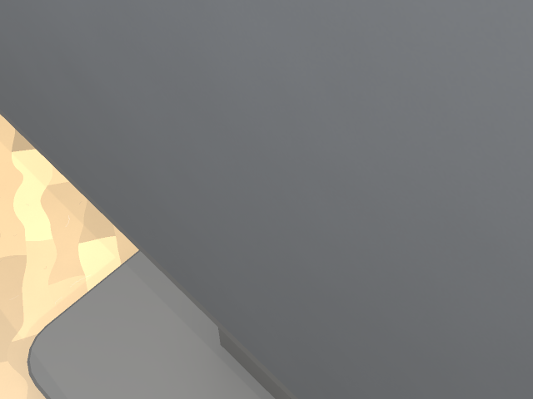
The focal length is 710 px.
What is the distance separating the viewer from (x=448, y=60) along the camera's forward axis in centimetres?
11.1

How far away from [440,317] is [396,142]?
0.174ft

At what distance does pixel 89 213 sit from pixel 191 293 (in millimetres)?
158

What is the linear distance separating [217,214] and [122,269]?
215mm

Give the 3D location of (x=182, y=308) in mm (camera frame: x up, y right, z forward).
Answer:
(-66, -50, 424)

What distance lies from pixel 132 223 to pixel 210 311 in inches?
2.21

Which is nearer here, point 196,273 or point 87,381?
point 196,273

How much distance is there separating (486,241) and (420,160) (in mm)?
20

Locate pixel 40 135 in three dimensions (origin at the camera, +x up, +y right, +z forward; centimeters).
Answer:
(3.3, -11.8, 36.7)

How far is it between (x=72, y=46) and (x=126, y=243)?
0.234 m

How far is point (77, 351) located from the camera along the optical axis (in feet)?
1.345

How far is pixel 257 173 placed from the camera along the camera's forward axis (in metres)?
0.193

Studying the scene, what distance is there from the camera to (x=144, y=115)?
231mm

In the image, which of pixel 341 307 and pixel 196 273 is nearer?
pixel 341 307

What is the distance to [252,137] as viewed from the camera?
0.595ft

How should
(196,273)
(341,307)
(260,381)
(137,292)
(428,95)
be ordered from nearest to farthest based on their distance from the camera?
(428,95)
(341,307)
(196,273)
(260,381)
(137,292)

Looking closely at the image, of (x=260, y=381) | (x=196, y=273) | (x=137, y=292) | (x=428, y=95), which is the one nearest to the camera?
(x=428, y=95)

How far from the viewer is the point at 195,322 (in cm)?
42.0

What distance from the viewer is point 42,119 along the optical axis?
0.340 m

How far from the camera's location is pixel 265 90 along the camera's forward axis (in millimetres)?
161

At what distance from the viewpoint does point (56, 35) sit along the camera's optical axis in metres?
0.246

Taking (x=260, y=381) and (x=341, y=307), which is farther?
(x=260, y=381)

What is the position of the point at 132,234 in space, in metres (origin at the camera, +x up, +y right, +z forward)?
(-0.018, -0.067, 0.354)
